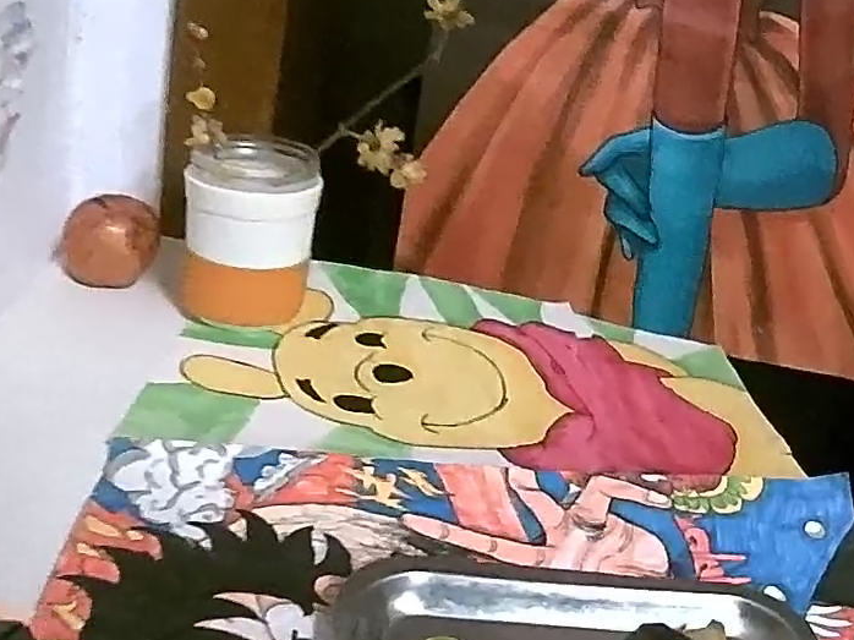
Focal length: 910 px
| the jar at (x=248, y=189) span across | 3.1 inches |
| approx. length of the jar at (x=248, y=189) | 4.7 inches |
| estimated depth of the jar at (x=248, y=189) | 20.7 inches |
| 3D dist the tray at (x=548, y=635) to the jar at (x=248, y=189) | 12.3 inches |
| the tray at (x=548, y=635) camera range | 14.1 inches |
